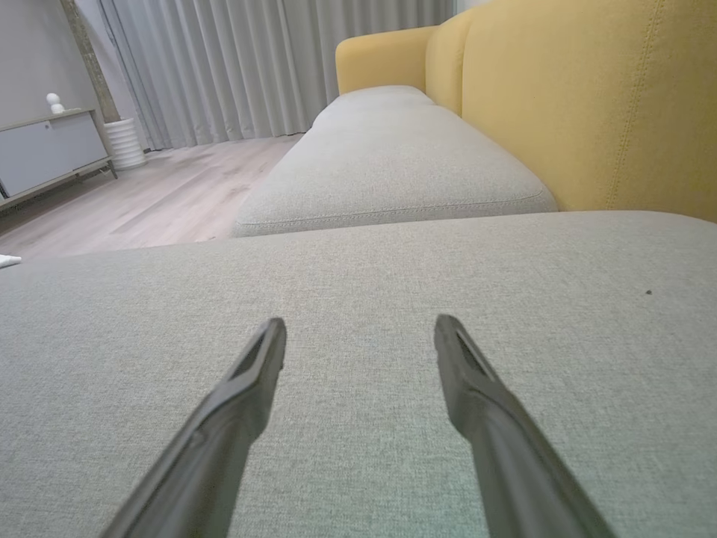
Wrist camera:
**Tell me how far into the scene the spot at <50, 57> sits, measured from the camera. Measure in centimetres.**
Approx. 263.8 centimetres

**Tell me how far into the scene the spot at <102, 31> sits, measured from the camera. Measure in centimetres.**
Approx. 321.9 centimetres

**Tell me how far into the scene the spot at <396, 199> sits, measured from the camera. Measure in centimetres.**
Approx. 59.5 centimetres

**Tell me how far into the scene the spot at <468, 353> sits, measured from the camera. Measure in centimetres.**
Approx. 8.9 centimetres

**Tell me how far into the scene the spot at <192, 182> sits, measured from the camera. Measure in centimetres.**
Approx. 237.9 centimetres

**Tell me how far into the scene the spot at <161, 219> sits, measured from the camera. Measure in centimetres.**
Approx. 180.1 centimetres

